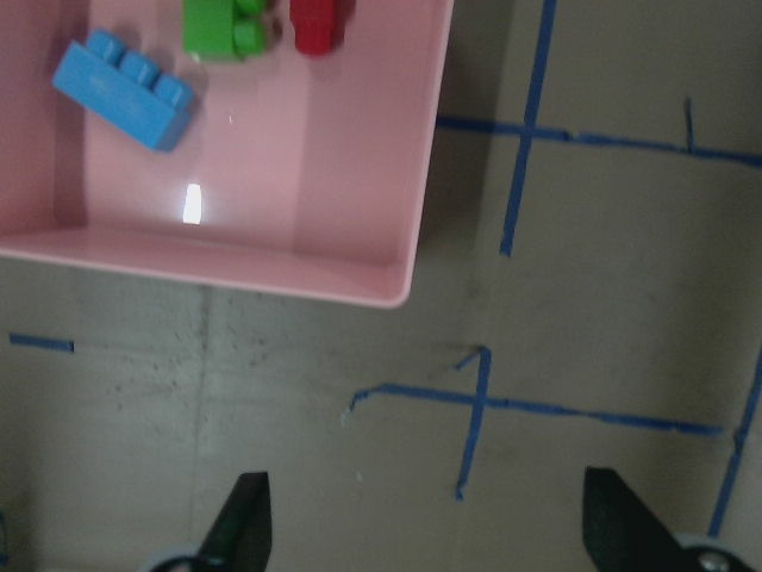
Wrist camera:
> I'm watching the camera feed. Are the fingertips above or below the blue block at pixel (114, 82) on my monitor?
Below.
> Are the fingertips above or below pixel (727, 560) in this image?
Above.
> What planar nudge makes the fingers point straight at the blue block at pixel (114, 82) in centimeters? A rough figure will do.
Left: 22 cm / up: 19 cm.
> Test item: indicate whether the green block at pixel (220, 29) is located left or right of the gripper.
Left.
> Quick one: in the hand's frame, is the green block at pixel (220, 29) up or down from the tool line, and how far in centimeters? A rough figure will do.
Up: 23 cm.
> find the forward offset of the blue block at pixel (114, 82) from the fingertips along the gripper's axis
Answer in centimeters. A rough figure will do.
28 cm.
